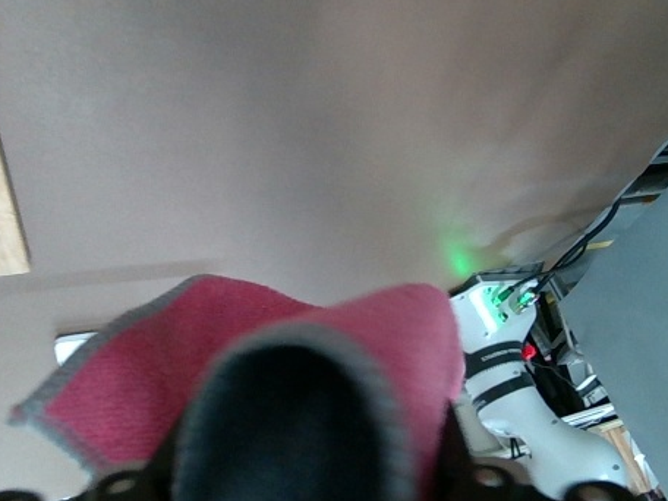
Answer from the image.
I'm trying to aim at the crimson-pink cloth located at column 110, row 405 — tell me the sideways and up/down shift. [cm] No need to be exact.
left by 6 cm, up by 1 cm
